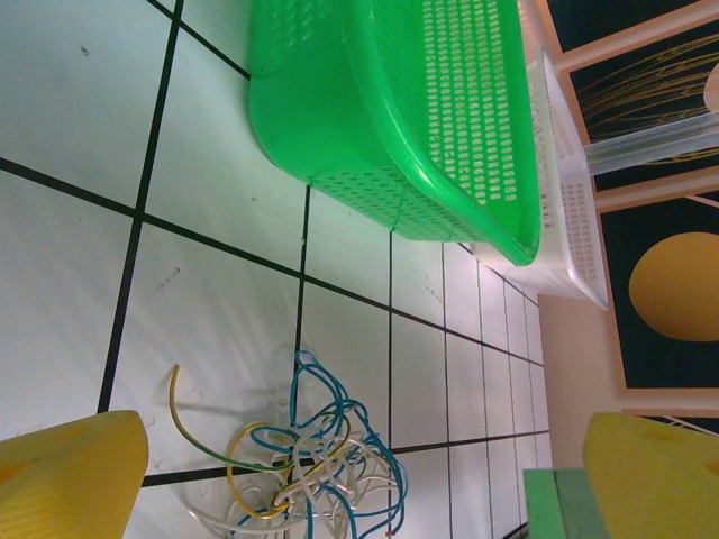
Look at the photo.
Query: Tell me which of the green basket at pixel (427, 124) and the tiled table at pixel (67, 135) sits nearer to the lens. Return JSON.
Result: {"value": "tiled table"}
